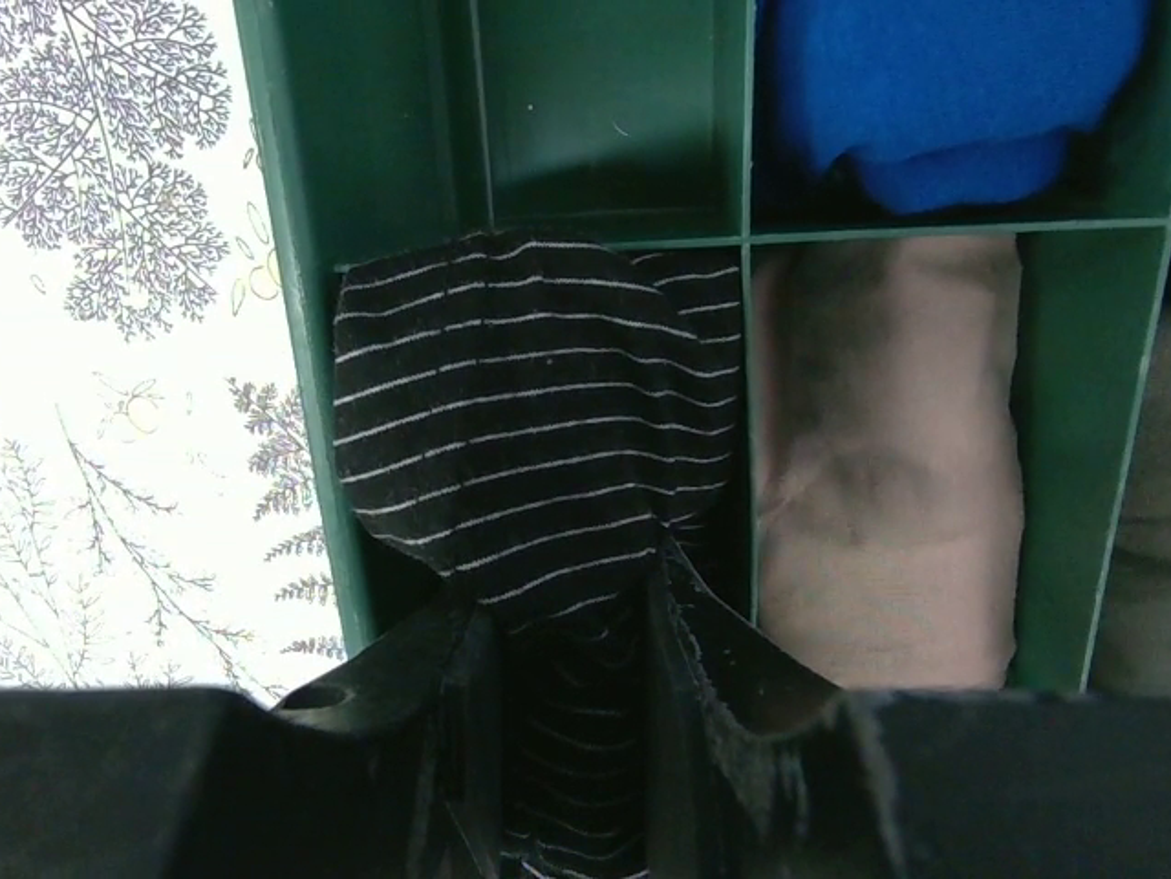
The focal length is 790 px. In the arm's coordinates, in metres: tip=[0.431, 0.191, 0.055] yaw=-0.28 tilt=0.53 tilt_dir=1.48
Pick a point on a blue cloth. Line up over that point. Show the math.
Blue cloth: at (941, 90)
Where the gripper would land: (575, 545)
Gap right in the image ≈ 0.052 m
Gap up in the image ≈ 0.077 m
Image right, in the arm's axes = (cos(yaw), sin(yaw)) = (cos(-0.28), sin(-0.28)) = (0.961, -0.276)
Image up, in the arm's axes = (-sin(yaw), cos(yaw)) = (0.276, 0.961)
Move = gap right * image right + gap up * image up = 0.052 * (0.961, -0.276) + 0.077 * (0.276, 0.961) = (0.071, 0.060) m
New position = tip + move = (0.431, 0.191) + (0.071, 0.060) = (0.502, 0.251) m
Distance to move = sqrt(0.071^2 + 0.060^2) = 0.093 m
Lined up before moving (within 0.02 m)? 0.093 >= 0.02, so no
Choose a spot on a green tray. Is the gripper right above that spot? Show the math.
Green tray: at (461, 114)
Where the gripper would land: (575, 545)
Gap right in the image ≈ -0.029 m
Gap up in the image ≈ 0.077 m
Image right, in the arm's axes = (cos(yaw), sin(yaw)) = (cos(-0.28), sin(-0.28)) = (0.961, -0.276)
Image up, in the arm's axes = (-sin(yaw), cos(yaw)) = (0.276, 0.961)
Move = gap right * image right + gap up * image up = -0.029 * (0.961, -0.276) + 0.077 * (0.276, 0.961) = (-0.007, 0.082) m
New position = tip + move = (0.431, 0.191) + (-0.007, 0.082) = (0.424, 0.273) m
Distance to move = sqrt((-0.007)^2 + 0.082^2) = 0.082 m
Lined up (within 0.02 m)? 0.082 >= 0.02, so no
